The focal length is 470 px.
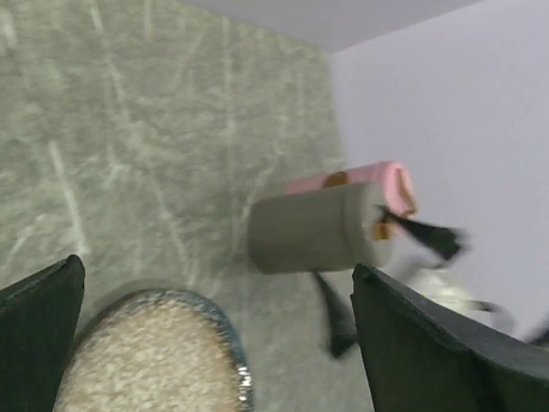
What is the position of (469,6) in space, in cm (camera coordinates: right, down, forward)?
(33.7, -34.7, 85.2)

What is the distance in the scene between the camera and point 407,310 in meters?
0.105

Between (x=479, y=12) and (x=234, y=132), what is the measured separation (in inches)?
20.34

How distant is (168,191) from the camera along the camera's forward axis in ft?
1.653

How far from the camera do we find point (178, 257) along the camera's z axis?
502mm

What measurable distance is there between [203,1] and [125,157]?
0.260 metres

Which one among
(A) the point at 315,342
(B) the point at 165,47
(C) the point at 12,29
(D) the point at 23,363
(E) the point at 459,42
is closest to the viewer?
(D) the point at 23,363

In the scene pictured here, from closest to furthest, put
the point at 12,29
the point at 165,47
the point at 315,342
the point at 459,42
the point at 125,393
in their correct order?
1. the point at 12,29
2. the point at 125,393
3. the point at 165,47
4. the point at 315,342
5. the point at 459,42

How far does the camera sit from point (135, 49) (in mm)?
490

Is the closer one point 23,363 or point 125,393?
point 23,363

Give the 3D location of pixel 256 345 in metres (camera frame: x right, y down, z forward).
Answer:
(-0.024, 0.180, 0.604)

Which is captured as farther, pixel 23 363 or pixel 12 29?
pixel 12 29

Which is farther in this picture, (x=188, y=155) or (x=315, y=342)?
(x=315, y=342)

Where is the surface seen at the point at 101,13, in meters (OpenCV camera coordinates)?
(-0.172, -0.191, 0.456)

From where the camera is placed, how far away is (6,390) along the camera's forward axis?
0.095 m

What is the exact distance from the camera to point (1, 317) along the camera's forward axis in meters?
0.093

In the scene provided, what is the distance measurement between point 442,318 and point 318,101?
0.815 metres

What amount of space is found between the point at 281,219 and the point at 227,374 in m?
0.200

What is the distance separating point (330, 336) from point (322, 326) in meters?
0.392

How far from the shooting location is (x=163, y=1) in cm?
54.1

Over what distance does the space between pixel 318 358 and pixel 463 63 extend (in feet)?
1.883

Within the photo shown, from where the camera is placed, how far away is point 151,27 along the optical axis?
518 millimetres

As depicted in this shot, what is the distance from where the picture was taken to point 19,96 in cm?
36.7
